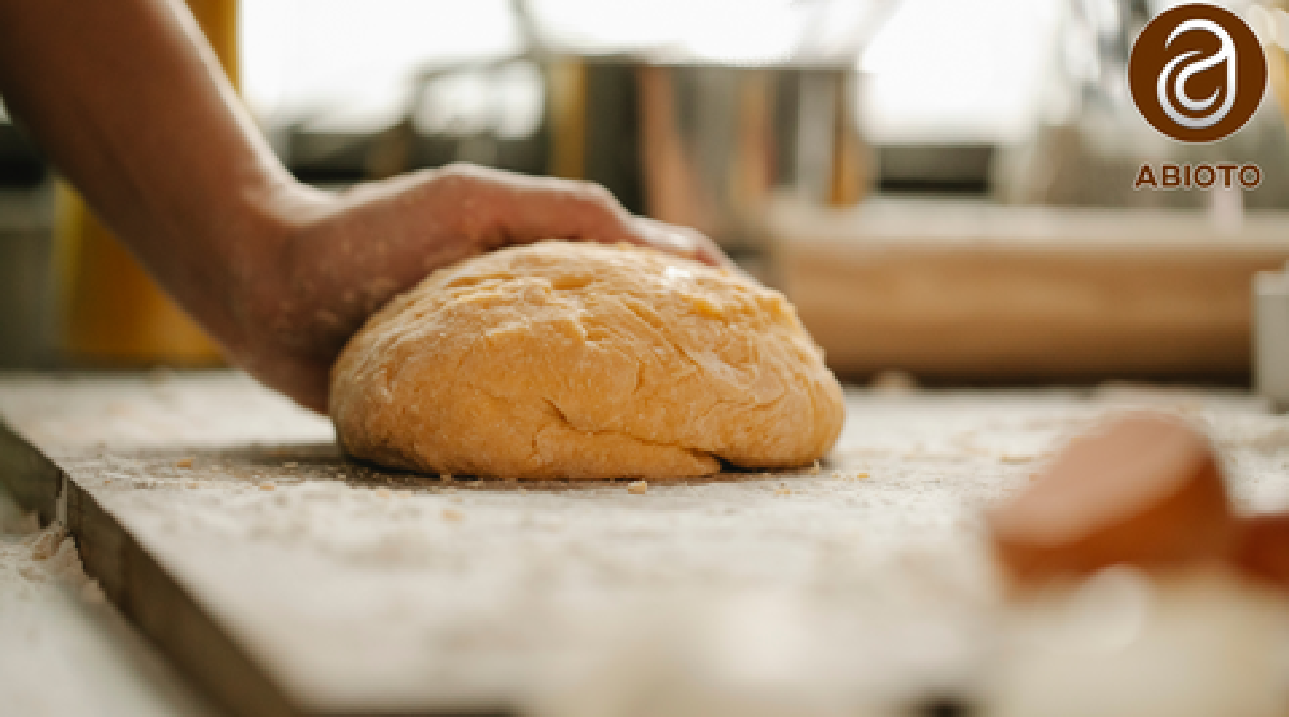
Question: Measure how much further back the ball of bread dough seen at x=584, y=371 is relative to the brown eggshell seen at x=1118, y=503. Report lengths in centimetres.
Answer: approximately 14.3 cm

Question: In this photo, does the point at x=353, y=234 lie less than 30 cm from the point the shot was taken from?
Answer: no

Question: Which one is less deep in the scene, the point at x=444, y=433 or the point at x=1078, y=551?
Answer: the point at x=1078, y=551

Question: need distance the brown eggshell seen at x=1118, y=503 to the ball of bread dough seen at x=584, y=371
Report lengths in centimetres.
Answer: approximately 18.8 cm

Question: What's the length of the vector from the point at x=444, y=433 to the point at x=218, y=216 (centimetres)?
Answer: approximately 13.4 cm

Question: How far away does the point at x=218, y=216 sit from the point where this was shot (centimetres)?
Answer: approximately 57.8 cm

